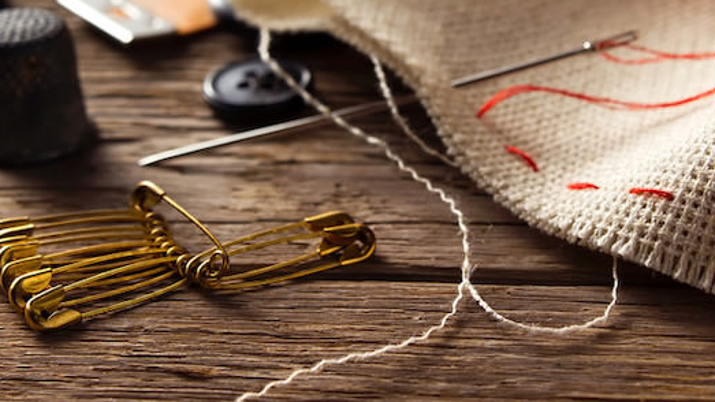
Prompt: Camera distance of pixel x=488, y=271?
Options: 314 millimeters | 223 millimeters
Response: 223 millimeters

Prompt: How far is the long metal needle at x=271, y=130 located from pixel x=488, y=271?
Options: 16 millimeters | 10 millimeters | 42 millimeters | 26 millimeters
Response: 42 millimeters

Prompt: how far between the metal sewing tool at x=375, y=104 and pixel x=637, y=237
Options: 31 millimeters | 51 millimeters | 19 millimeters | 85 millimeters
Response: 51 millimeters

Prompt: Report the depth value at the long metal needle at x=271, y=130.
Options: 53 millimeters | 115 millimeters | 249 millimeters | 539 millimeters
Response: 249 millimeters

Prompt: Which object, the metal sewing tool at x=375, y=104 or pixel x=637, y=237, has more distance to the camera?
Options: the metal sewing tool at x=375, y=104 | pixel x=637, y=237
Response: the metal sewing tool at x=375, y=104

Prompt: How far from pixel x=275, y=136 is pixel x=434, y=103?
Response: 23 millimeters.

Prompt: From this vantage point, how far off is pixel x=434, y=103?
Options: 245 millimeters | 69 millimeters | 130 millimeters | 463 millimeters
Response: 245 millimeters

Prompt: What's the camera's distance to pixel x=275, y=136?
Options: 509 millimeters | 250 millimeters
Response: 250 millimeters

